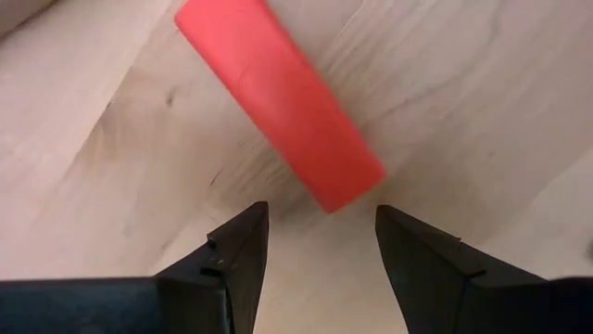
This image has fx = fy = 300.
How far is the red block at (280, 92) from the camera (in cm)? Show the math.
Physical size ≈ 2.3 cm
Opposite edges: (250, 117), (312, 68)
Size in the image = √((312 - 250)² + (117 - 68)²) = 79 px
Distance = focal length × physical size / size in the image = 300 × 2.3 / 79 = 8.7 cm
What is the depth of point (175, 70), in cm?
10.0
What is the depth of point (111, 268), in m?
0.121
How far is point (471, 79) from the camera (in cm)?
10.0
